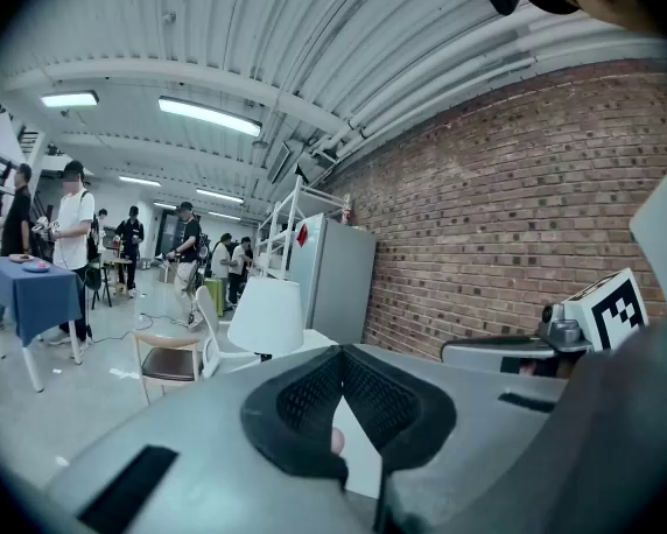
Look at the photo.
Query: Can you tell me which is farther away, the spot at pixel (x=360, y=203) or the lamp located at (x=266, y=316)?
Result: the spot at pixel (x=360, y=203)
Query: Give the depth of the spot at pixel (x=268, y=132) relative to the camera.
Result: 2123 mm
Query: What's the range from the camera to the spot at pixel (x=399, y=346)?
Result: 1225 mm
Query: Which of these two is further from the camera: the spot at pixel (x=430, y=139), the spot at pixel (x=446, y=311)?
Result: the spot at pixel (x=430, y=139)
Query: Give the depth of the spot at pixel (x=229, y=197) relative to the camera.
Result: 4083 mm
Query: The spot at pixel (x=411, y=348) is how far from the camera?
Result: 1141 mm
